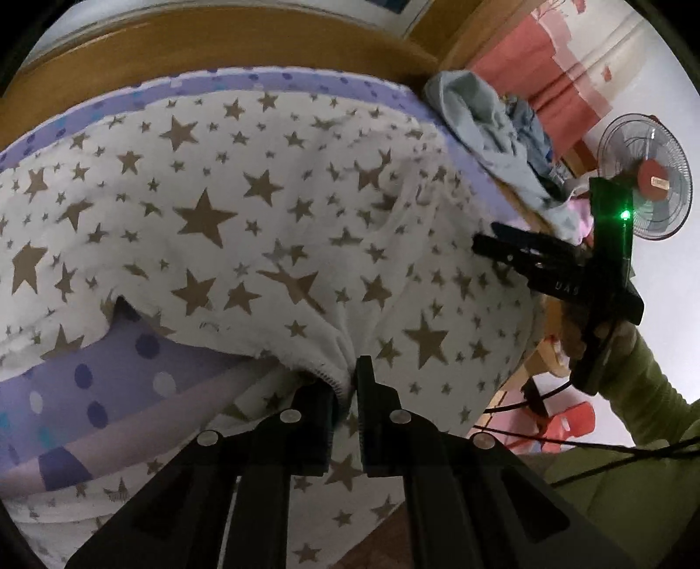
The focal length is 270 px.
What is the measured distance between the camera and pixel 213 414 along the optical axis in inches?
3.92

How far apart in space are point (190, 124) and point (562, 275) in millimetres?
304

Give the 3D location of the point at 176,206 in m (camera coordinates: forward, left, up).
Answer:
(0.125, 0.100, 0.050)

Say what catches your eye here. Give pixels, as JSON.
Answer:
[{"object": "standing fan", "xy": [647, 174]}, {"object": "purple dotted sheet", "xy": [109, 385]}, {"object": "green sleeve", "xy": [647, 385]}]

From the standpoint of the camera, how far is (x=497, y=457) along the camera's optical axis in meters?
0.056

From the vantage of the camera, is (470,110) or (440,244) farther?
(470,110)

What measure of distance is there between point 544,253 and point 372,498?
0.913 ft

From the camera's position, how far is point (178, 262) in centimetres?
11.4

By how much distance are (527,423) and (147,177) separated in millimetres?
1936

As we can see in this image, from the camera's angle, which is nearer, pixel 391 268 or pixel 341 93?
pixel 391 268

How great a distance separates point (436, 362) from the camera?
0.545 ft

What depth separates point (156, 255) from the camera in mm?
108

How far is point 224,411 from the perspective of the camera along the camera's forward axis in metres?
0.102

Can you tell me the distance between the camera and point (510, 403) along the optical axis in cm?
128.5

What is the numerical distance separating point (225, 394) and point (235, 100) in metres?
0.222

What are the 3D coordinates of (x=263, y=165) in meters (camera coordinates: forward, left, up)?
(0.163, 0.060, 0.089)

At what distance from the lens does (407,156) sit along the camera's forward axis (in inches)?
9.31

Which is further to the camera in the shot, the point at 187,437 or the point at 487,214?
the point at 487,214
